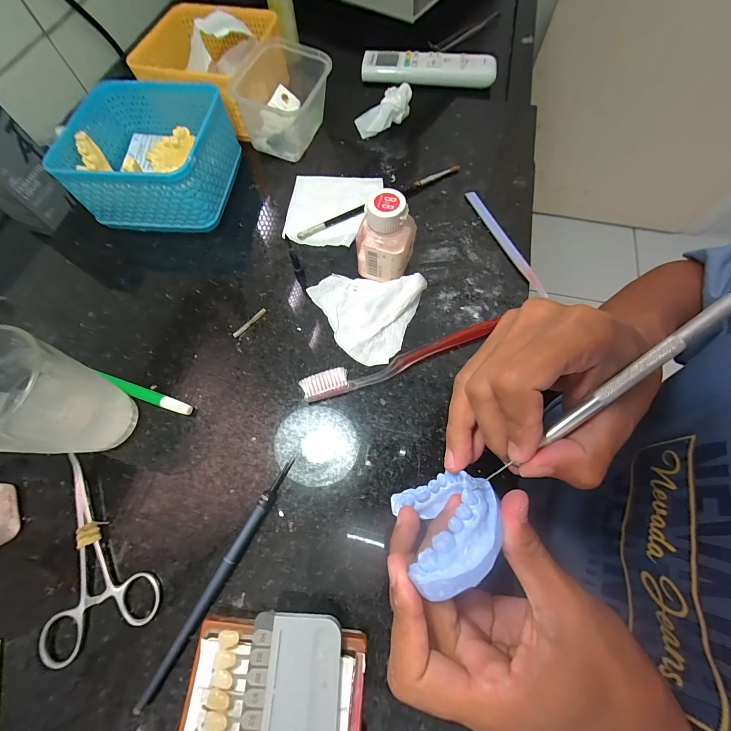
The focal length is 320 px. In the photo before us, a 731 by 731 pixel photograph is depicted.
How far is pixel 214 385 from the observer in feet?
0.853

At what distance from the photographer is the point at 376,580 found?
0.205m

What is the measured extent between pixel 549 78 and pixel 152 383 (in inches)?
45.04

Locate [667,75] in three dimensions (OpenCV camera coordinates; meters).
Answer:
(0.859, -0.824, 0.907)

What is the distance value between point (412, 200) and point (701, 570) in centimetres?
36.1

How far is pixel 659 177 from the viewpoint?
1.160 metres

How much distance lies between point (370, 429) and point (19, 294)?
356 mm

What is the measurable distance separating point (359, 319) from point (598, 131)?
4.105ft

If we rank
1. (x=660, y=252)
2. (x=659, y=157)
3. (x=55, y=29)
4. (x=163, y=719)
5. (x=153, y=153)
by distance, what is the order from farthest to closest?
(x=660, y=252), (x=659, y=157), (x=55, y=29), (x=153, y=153), (x=163, y=719)

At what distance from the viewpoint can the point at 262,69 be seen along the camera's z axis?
1.130ft

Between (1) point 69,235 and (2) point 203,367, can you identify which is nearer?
(2) point 203,367

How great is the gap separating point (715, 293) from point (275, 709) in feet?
1.359

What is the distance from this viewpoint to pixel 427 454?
234 mm

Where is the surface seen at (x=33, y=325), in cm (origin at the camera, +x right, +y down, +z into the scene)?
(-29.6, -3.6, 28.4)

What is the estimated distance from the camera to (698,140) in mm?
1069

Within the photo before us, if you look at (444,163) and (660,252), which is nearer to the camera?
(444,163)

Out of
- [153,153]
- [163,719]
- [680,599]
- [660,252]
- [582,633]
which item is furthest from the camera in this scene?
[660,252]

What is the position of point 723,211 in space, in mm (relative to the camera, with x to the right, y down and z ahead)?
(1253, -540, 1117)

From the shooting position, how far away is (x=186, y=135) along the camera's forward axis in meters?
0.313

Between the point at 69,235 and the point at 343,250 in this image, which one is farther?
the point at 69,235

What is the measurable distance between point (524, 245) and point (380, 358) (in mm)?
178

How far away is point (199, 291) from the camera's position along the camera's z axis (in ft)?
0.970

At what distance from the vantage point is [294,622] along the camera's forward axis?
17.6cm
